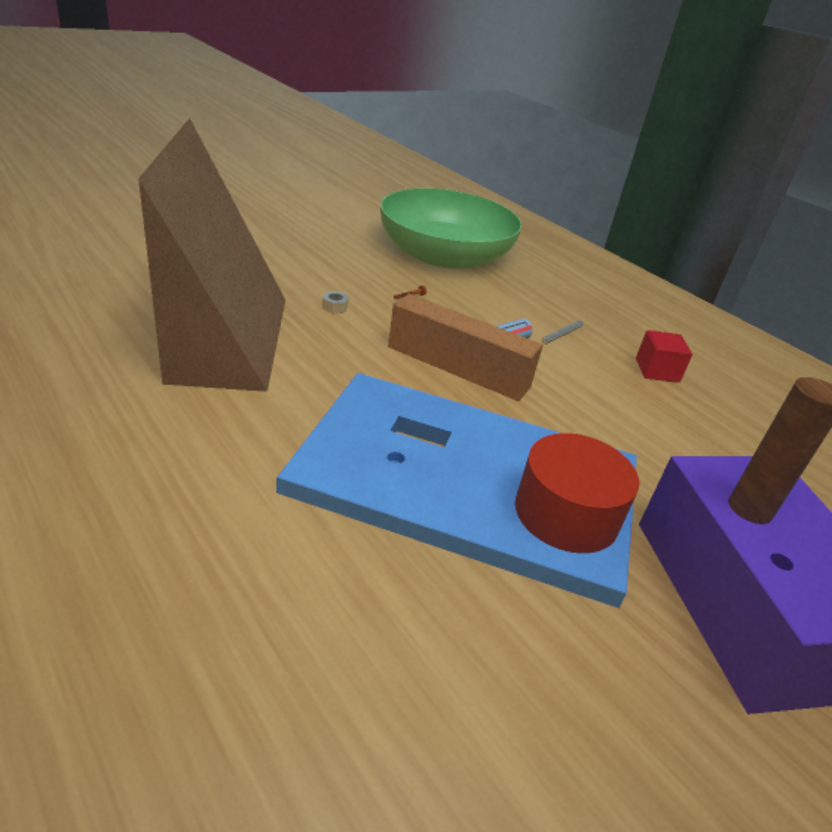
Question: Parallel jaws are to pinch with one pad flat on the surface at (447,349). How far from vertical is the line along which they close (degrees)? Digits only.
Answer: 90

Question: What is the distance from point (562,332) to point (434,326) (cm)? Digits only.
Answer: 11.2

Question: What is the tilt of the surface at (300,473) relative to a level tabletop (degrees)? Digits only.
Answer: 0

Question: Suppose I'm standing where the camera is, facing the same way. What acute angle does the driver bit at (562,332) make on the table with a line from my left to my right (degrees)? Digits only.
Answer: 45

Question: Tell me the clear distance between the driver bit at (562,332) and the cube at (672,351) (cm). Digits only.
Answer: 4.7

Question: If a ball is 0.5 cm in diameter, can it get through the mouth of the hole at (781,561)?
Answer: yes

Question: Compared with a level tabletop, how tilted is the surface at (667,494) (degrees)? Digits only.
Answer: 90

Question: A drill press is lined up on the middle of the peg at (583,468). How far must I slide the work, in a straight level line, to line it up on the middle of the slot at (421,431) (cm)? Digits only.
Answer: 8.4

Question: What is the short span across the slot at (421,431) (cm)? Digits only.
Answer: 1.4

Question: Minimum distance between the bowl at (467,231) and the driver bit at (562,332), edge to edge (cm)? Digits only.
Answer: 8.6

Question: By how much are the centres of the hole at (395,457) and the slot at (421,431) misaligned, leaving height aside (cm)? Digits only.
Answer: 2.6

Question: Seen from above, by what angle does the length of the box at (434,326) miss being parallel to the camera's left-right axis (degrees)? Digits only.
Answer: 30

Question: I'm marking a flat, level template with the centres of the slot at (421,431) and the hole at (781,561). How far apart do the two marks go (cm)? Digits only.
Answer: 16.7

